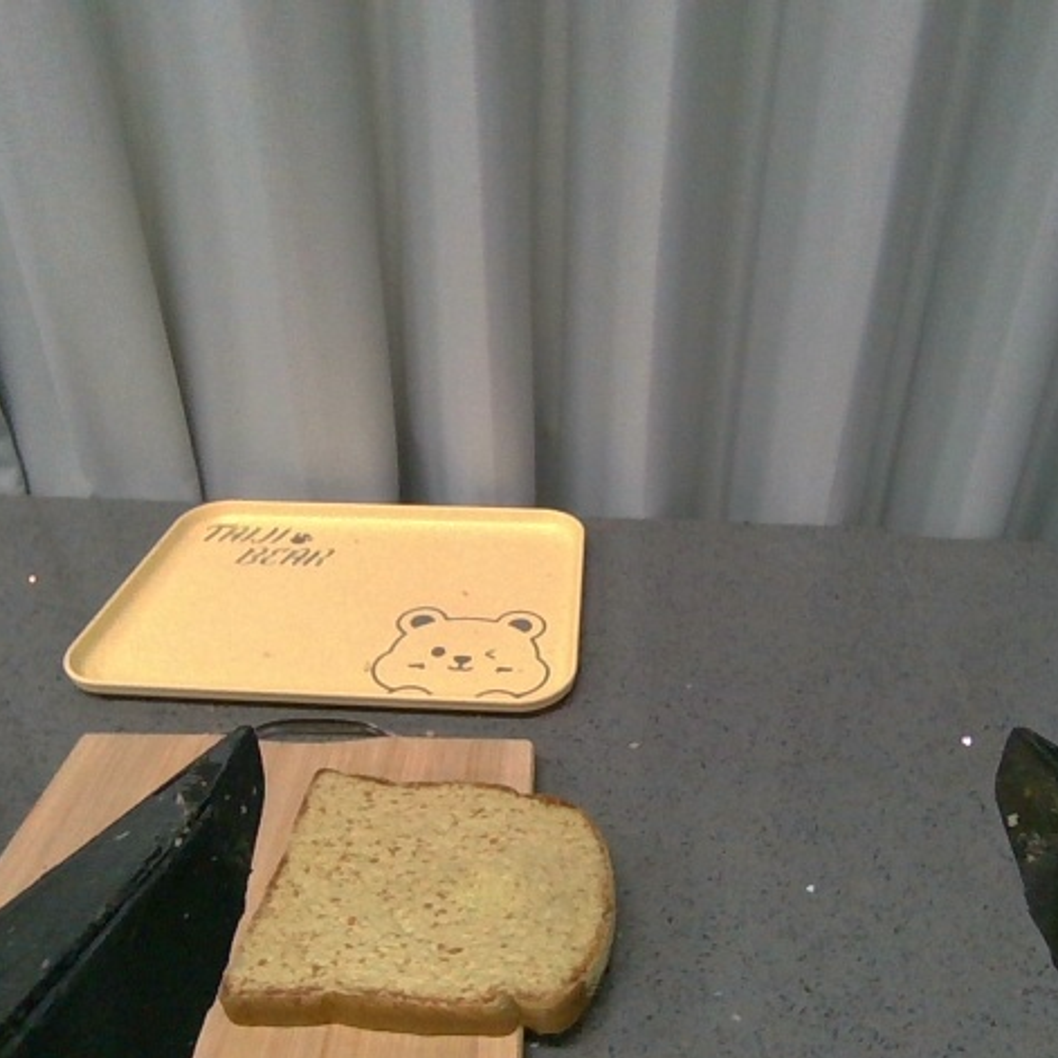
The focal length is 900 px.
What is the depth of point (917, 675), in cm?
54.2
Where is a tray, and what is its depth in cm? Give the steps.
Position in the image: (443, 607)
Endpoints: (116, 593), (578, 613)
Size in pixels = √((578 − 116)² + (613 − 593)²) = 462 px
Physical size ≈ 31.5 cm
Depth = focal length × physical size / size in pixels = 900 × 31.5 / 462 = 61.4 cm
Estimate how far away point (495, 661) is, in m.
0.550
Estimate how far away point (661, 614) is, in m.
0.603
